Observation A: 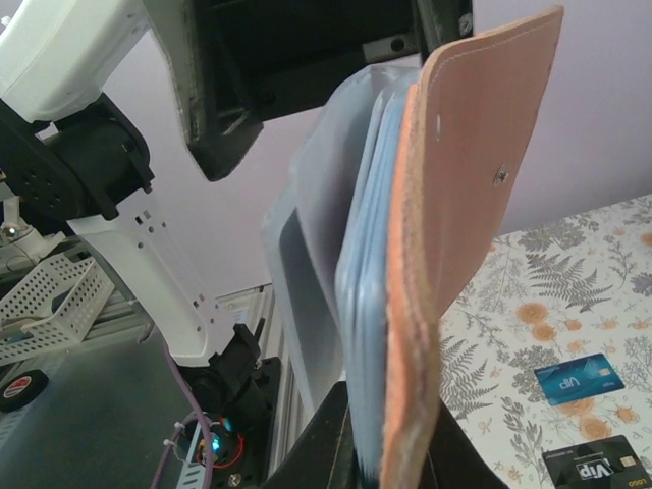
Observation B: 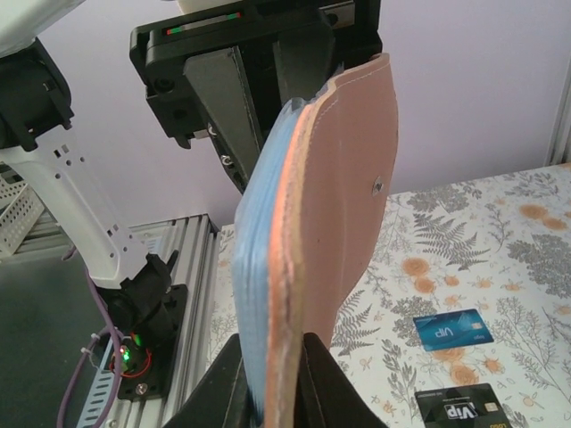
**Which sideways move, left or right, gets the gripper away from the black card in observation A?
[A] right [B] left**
B

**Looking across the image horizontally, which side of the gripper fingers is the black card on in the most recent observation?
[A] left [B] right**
B

